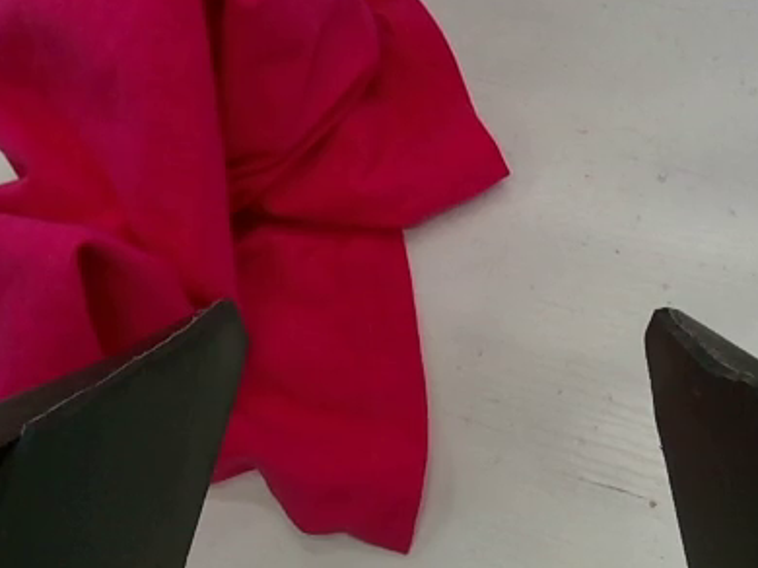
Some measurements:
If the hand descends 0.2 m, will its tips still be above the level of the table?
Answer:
No
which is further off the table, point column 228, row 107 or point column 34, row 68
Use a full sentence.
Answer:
Of point column 228, row 107 and point column 34, row 68, point column 34, row 68 is higher.
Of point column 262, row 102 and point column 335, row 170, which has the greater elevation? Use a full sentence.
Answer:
Of point column 262, row 102 and point column 335, row 170, point column 262, row 102 is higher.
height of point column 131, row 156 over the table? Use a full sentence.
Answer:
Relative to the table, the height of point column 131, row 156 is 0.086 m.
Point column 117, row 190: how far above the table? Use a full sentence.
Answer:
Measured up from the table, point column 117, row 190 is at 0.075 m.
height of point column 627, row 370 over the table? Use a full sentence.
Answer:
Relative to the table, the height of point column 627, row 370 is 0.000 m.
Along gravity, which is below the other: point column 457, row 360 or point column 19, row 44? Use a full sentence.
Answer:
Of point column 457, row 360 and point column 19, row 44, point column 457, row 360 is lower.
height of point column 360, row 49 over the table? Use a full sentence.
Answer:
Measured up from the table, point column 360, row 49 is at 0.050 m.
